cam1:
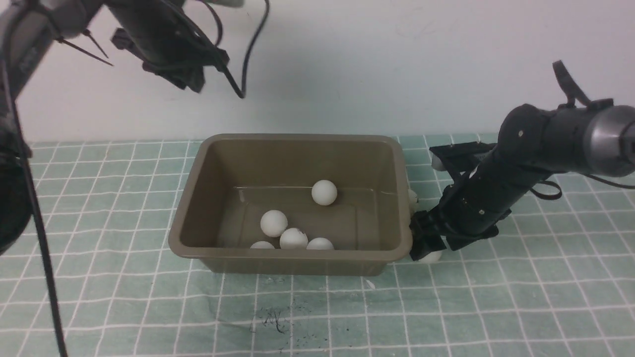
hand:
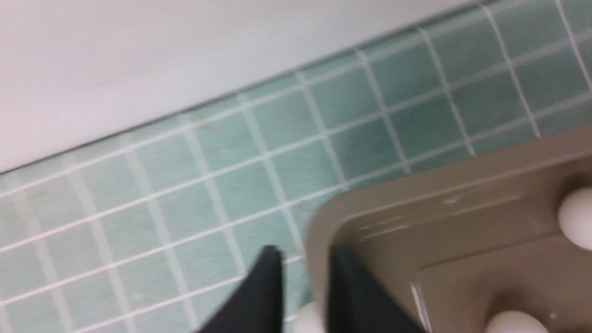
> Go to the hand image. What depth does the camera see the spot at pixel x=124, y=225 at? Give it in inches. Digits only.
12.7
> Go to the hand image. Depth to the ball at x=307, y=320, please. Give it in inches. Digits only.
11.7
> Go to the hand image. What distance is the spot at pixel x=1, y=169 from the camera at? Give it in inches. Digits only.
12.3
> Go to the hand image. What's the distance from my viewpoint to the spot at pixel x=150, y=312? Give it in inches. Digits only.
12.5
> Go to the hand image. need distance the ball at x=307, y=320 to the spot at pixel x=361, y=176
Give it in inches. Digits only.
4.4
